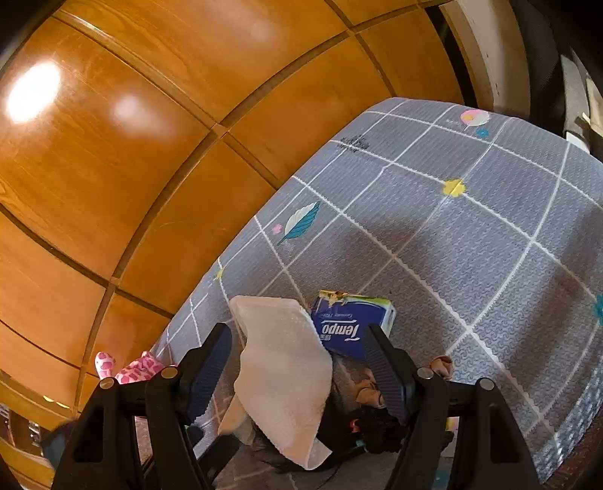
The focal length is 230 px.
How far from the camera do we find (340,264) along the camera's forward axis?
0.834 ft

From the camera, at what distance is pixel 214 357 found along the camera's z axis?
88 millimetres

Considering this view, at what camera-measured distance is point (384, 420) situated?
0.120 meters

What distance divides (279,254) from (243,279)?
0.073 metres

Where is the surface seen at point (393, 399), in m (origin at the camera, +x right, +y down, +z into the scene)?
(0.035, 0.049, 0.068)

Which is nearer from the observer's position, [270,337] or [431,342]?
[431,342]

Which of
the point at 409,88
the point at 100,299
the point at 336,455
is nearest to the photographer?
the point at 336,455

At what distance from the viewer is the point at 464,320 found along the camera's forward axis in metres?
0.145

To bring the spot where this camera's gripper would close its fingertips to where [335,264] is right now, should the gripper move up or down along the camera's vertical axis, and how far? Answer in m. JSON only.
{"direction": "up", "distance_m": 0.035}

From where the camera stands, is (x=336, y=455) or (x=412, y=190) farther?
(x=412, y=190)

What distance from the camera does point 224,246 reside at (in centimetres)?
46.6

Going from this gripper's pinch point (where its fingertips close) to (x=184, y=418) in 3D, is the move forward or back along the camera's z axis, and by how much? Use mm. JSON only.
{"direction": "back", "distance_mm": 72}

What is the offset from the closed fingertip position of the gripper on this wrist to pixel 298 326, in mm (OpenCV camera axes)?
(0, 18, 66)

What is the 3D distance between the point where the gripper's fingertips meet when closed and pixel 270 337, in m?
0.098

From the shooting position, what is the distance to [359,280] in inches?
9.06

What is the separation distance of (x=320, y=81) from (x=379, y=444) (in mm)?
542

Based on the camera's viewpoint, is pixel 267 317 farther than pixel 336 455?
Yes

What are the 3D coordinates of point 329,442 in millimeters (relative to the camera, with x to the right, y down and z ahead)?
(25, 137, 138)

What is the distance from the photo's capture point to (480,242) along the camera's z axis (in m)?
0.160

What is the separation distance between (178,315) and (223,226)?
21.4 centimetres

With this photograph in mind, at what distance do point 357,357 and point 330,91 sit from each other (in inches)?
18.61

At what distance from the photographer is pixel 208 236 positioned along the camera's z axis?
1.441 ft

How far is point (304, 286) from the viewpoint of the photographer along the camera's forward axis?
272 millimetres

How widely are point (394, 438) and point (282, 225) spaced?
316mm

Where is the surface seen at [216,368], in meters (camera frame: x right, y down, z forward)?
(-0.034, 0.045, 0.089)

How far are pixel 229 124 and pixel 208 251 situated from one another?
0.834 ft

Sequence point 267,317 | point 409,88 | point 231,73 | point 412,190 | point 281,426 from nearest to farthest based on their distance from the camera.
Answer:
point 281,426, point 267,317, point 412,190, point 231,73, point 409,88
